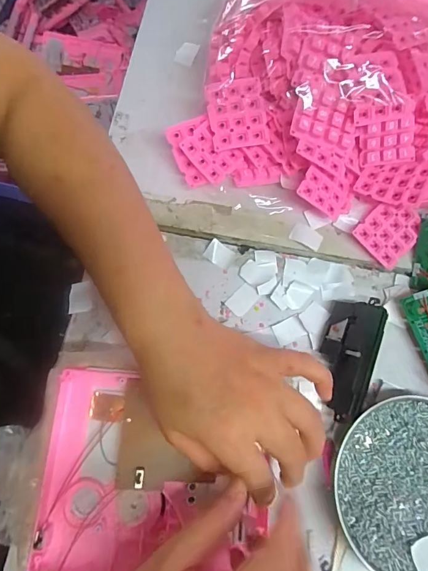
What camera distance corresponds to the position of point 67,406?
307 mm

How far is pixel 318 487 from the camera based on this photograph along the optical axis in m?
0.335

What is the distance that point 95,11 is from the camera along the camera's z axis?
98.2 cm

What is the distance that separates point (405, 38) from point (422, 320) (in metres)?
0.252

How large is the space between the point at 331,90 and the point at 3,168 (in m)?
0.611

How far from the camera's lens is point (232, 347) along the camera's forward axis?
10.42 inches

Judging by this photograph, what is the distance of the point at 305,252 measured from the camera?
373 mm

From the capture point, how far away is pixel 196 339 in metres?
0.259

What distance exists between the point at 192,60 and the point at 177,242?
0.206 meters

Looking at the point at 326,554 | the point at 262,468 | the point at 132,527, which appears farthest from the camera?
the point at 326,554

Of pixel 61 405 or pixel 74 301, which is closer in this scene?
pixel 61 405

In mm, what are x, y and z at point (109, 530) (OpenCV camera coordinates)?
(-75, 174, 296)

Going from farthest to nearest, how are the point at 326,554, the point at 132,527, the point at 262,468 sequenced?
the point at 326,554 → the point at 132,527 → the point at 262,468

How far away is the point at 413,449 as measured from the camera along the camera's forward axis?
0.336 meters

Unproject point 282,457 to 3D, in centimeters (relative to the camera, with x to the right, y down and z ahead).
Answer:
(4.4, 10.9, 25.9)

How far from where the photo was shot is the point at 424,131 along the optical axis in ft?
1.182

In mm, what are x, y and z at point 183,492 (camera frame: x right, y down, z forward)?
(-22, 154, 306)

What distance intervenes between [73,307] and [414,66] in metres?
0.377

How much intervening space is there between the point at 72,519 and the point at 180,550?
111 mm

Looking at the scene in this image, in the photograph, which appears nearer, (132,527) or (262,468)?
(262,468)

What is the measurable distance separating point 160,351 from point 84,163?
0.143m

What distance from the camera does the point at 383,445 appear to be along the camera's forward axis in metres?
0.339
